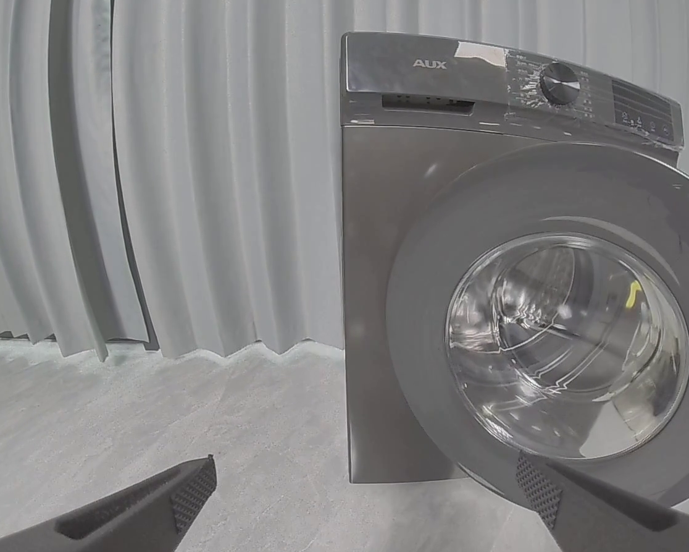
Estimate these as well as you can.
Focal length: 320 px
Query: What is the depth value of pixel (328, 220) (inches)?
Result: 38.3 inches
Query: the depth at pixel (259, 264) (inches)?
Result: 40.5 inches
Query: Tell me the distance from the viewpoint to pixel (263, 526). (in inches)
Result: 21.4 inches
Query: What's the extra depth of pixel (239, 351) beyond pixel (552, 69) (inches)?
Result: 32.9 inches
Query: What's the camera's distance to pixel (306, 407) (inches)?
Result: 35.4 inches
Query: At what distance from the camera does pixel (165, 250) appear (inches)?
Result: 39.8 inches
Query: What's the length of the vector from pixel (263, 526) to pixel (165, 250) (inches)?
Result: 34.6 inches
